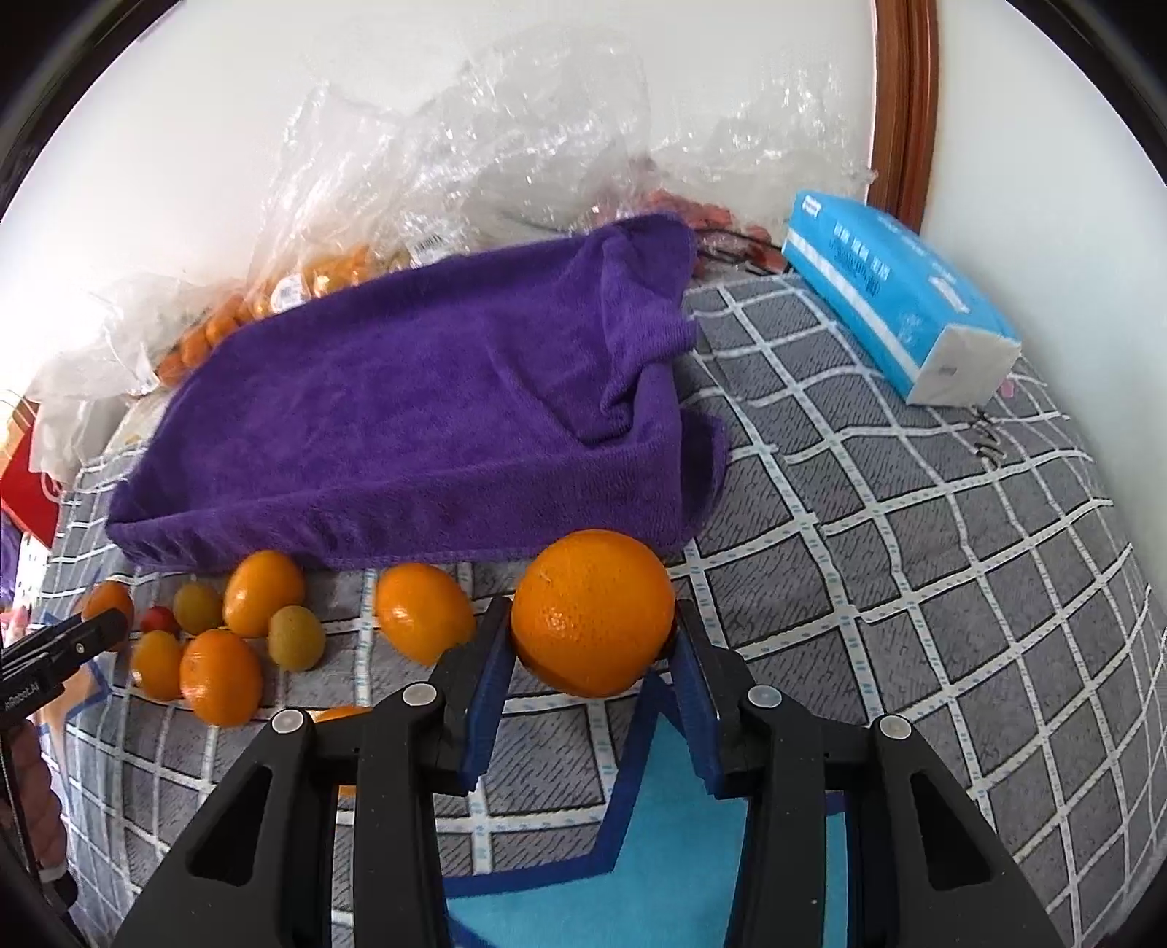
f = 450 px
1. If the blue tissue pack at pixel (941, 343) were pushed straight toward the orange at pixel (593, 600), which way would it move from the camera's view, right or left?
left
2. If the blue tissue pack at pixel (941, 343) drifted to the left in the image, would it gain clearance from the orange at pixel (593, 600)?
no
